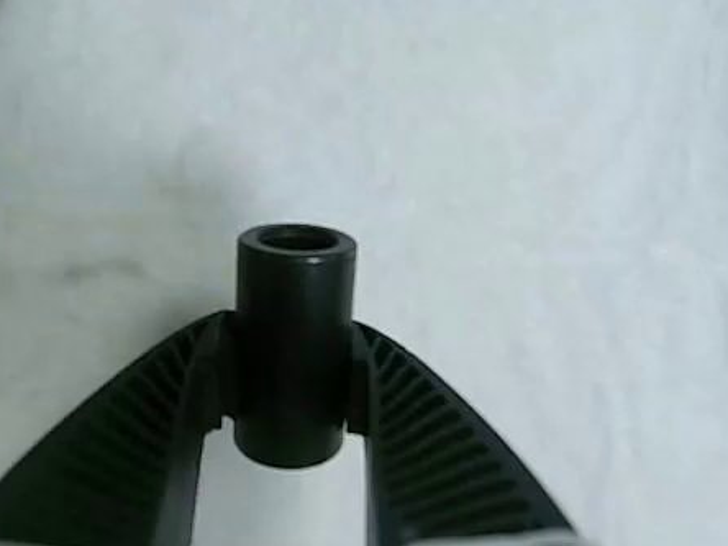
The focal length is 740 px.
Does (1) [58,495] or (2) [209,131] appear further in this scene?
(2) [209,131]

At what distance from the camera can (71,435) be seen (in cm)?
10.0

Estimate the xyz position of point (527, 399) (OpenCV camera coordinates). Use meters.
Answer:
(0.033, 0.026, 0.157)

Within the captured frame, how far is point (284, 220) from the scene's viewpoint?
15.1cm

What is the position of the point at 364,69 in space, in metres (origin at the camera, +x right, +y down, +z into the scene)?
(0.000, -0.042, 0.152)

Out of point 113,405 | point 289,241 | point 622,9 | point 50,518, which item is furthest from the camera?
point 622,9

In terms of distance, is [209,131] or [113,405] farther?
[209,131]

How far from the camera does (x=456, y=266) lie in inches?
6.10

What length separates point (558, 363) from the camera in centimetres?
15.7

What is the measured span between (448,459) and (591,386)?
6.8 centimetres

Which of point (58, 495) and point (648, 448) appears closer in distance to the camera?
point (58, 495)

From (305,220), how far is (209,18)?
4.6cm

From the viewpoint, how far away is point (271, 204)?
0.151 m

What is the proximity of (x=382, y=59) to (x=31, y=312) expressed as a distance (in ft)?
0.291

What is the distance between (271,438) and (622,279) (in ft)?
0.264

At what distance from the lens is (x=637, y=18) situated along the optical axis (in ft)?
0.518

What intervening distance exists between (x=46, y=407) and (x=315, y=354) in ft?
0.203

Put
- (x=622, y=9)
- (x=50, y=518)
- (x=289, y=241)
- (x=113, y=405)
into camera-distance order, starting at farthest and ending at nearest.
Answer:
1. (x=622, y=9)
2. (x=289, y=241)
3. (x=113, y=405)
4. (x=50, y=518)

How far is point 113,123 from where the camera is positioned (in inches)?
5.80

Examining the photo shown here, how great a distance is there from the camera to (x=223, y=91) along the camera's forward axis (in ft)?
0.490

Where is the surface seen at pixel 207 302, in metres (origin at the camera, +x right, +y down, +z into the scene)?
(-0.032, 0.006, 0.150)

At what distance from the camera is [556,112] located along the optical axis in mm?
156

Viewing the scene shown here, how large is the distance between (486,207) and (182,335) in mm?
68
